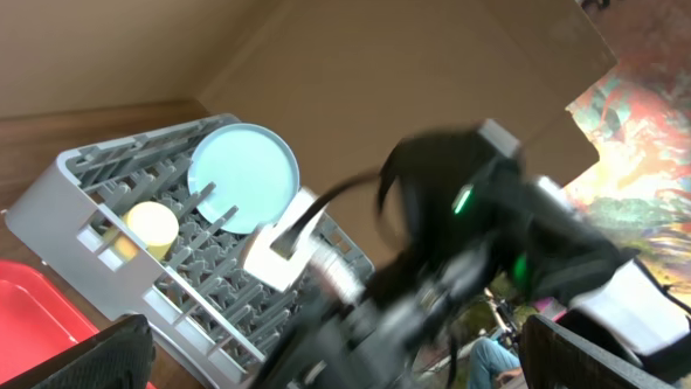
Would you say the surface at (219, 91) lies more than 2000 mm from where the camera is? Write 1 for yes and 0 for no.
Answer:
0
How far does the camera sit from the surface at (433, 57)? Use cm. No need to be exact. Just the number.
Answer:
90
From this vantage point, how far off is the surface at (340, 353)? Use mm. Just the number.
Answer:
202
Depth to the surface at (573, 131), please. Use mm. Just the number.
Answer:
916
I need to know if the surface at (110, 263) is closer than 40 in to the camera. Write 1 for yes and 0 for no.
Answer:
1
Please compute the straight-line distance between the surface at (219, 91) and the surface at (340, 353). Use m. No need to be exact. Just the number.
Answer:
0.92
